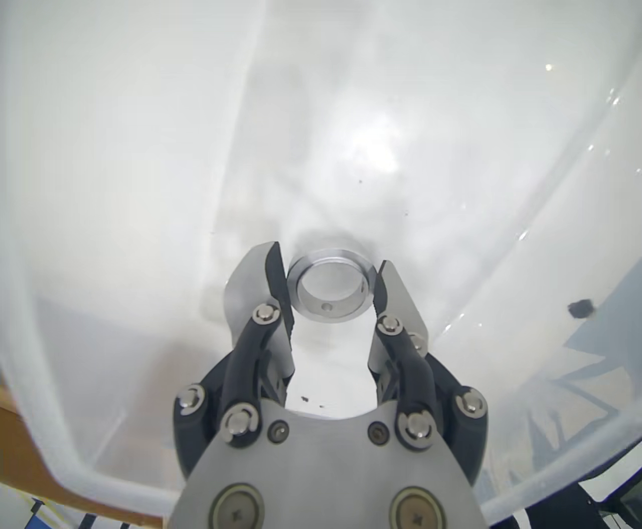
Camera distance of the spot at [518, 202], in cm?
13.3 cm
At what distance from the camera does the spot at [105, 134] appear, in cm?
11.5 cm
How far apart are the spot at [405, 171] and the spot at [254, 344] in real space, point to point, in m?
0.111 m
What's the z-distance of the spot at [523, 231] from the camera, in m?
0.141 m
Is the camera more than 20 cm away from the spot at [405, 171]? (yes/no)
No
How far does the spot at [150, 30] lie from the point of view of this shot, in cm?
9.5 cm
